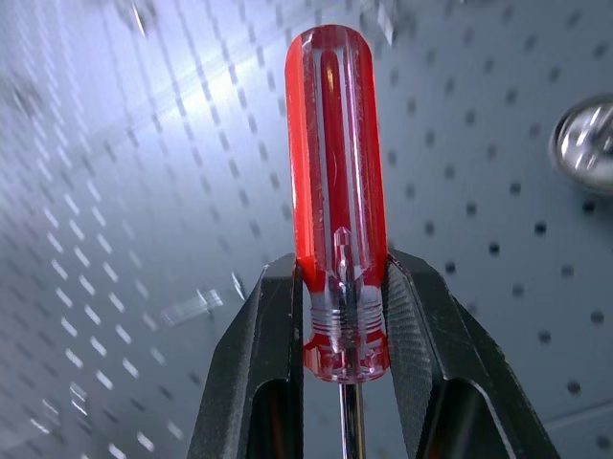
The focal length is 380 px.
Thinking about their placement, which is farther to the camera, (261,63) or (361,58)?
(261,63)

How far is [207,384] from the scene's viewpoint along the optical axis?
0.205 feet

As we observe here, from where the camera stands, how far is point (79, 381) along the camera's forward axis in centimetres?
24.7

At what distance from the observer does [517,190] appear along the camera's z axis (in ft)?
0.571

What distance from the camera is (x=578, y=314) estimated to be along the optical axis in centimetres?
15.8

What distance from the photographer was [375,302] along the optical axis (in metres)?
0.092

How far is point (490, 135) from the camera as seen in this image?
0.184 metres

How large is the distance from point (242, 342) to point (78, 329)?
0.799ft

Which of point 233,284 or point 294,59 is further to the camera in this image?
point 233,284

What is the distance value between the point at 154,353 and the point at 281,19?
0.745ft

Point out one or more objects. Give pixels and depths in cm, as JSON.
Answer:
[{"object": "small screwdriver", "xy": [338, 190], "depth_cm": 9.1}]

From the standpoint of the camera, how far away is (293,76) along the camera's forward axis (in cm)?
9.8

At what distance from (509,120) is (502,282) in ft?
0.261

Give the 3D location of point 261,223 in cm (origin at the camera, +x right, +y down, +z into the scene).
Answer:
(-2.6, -0.5, 22.6)

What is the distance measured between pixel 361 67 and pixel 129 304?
218 millimetres

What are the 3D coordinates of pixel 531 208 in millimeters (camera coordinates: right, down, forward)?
(103, -10, 170)

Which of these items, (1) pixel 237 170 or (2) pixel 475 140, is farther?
(1) pixel 237 170

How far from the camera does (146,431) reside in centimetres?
22.1
